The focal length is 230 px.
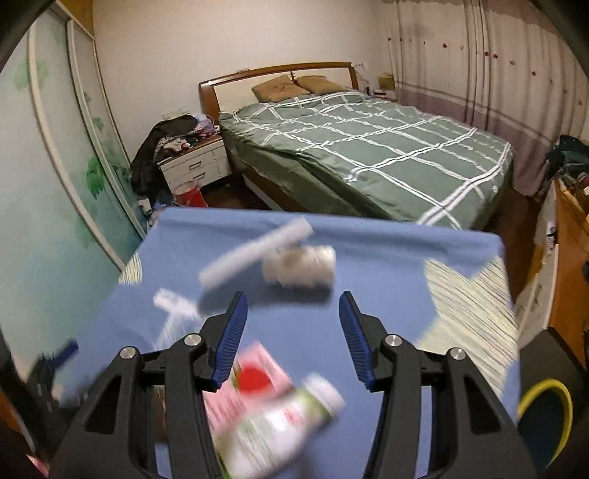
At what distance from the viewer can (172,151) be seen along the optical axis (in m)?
1.545

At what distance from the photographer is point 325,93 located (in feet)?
6.289

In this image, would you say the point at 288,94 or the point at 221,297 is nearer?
the point at 221,297

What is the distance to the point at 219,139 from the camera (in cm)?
171.5

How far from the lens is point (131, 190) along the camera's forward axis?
1.545 meters

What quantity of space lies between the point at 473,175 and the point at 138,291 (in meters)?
1.182

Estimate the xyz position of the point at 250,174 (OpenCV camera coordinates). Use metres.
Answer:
(-0.302, -0.484, 1.584)

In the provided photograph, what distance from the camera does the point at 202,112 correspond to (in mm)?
1803

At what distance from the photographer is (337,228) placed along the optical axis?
315 millimetres

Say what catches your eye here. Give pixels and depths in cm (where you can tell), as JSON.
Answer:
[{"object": "wooden desk", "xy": [571, 265]}, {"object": "strip", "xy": [254, 251], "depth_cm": 24.8}, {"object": "carton", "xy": [254, 383], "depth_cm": 16.0}, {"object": "yellow-rimmed dark bin", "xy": [545, 420]}]

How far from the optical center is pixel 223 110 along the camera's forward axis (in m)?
1.838

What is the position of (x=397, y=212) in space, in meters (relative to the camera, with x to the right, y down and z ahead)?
(0.313, -0.086, 0.617)

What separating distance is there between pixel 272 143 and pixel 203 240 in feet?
3.295

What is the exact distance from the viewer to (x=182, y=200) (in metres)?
1.643

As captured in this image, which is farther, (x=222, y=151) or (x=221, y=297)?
(x=222, y=151)

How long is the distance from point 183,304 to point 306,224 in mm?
195

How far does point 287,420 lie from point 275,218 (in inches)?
10.72

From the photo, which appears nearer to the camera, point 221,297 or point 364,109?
point 221,297
